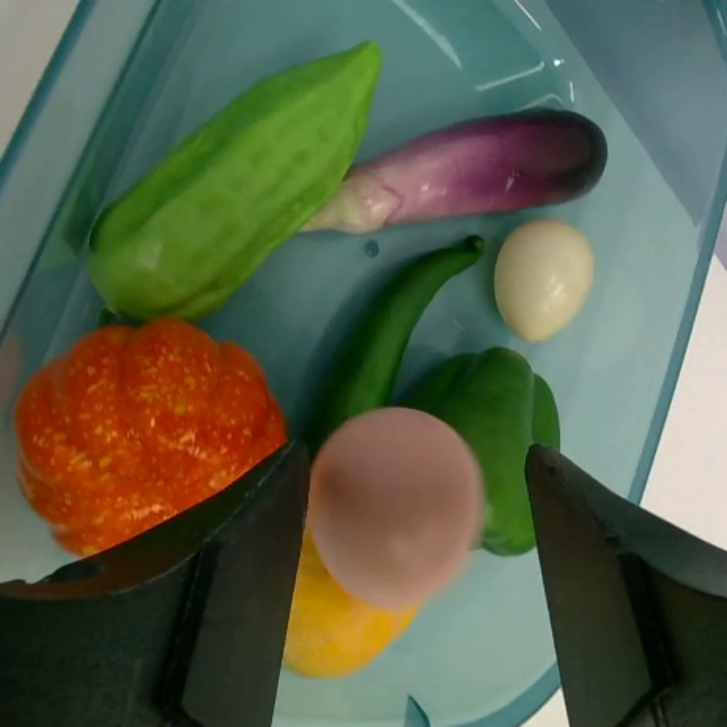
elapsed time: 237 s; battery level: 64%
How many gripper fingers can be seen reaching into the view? Two gripper fingers are visible.
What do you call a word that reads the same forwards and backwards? A palindrome
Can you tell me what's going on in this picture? A dark gripper is held over a see-through bluish container of what look like toy vegetables and eggs, with a pinkish egg-like object between its fingers.
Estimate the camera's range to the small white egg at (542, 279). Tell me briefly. Along the camera's viewing axis, the small white egg at (542, 279) is 28.9 cm out.
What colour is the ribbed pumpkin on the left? It is orange with yellowish speckles.
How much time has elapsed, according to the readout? 237 seconds
